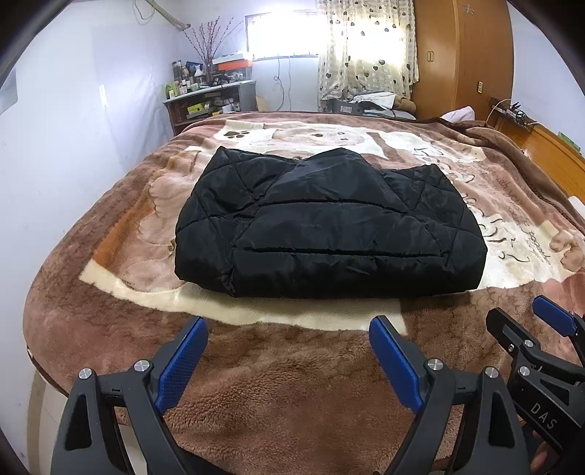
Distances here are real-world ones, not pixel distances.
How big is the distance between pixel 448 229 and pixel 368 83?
2.04 metres

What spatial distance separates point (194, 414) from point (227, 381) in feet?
0.19

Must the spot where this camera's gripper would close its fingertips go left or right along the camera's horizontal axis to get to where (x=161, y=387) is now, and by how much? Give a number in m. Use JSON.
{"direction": "left", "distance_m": 0.044}

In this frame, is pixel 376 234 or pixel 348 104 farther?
pixel 348 104

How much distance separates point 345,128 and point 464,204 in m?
0.83

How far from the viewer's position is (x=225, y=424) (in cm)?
18.8

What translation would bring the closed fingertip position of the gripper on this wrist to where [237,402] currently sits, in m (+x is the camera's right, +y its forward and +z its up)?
(-0.057, 0.074, -0.128)

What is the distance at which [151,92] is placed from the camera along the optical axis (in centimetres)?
120.1

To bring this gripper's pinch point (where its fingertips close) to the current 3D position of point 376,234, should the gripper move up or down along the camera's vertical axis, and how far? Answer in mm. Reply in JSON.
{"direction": "up", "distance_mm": 62}

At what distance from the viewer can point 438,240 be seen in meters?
0.27

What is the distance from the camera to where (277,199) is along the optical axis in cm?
32.8

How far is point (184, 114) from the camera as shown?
5.174 feet

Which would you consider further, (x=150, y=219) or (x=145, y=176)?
(x=145, y=176)

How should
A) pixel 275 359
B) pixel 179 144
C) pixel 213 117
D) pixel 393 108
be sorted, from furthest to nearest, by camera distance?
1. pixel 393 108
2. pixel 213 117
3. pixel 179 144
4. pixel 275 359

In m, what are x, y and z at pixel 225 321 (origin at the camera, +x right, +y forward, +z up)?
(-0.094, 0.313, -0.098)

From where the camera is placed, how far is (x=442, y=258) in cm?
26.3

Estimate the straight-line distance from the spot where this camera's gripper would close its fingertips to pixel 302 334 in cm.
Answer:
17.8

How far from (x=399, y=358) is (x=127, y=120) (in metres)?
1.86

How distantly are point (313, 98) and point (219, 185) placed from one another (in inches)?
77.27

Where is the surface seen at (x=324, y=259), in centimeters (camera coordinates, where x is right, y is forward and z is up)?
(4.4, 27.8, -0.5)

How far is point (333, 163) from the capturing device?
328 millimetres

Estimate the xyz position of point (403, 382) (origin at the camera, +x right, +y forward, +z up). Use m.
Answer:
(0.045, 0.069, -0.050)

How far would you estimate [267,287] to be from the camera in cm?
29.8

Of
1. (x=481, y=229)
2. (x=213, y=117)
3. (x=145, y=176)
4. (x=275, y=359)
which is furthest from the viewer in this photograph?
(x=213, y=117)

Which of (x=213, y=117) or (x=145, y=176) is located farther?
(x=213, y=117)

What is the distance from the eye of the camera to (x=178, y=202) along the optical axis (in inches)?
19.50

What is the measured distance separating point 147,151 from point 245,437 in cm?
190.4
